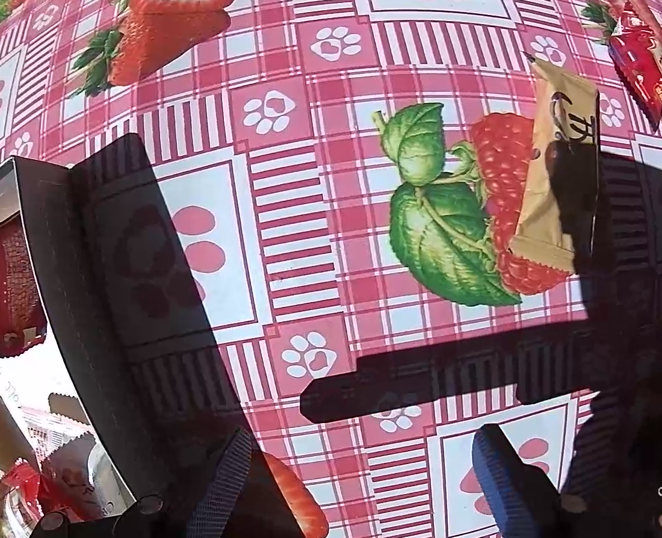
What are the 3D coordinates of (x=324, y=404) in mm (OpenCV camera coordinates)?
(-4, 74, 196)

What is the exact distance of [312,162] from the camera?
0.19m

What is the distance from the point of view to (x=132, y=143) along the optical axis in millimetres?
187

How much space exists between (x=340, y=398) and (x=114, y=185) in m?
0.18

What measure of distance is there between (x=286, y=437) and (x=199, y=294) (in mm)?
94

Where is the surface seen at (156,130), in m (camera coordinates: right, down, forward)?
(-0.100, -0.083, 0.187)

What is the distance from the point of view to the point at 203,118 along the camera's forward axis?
0.19m

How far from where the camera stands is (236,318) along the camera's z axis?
193 mm

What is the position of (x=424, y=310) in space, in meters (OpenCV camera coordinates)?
(0.050, 0.022, 0.192)

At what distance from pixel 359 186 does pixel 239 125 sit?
0.241 ft

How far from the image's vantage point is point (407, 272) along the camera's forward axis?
19.1 cm

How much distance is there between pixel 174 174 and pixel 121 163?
3.8cm

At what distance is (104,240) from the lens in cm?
19.0

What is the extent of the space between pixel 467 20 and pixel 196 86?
16.4 centimetres

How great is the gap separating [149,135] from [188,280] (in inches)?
3.48

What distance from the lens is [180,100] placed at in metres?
0.19

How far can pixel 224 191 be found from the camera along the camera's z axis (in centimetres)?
18.9

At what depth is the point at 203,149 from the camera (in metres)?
0.19
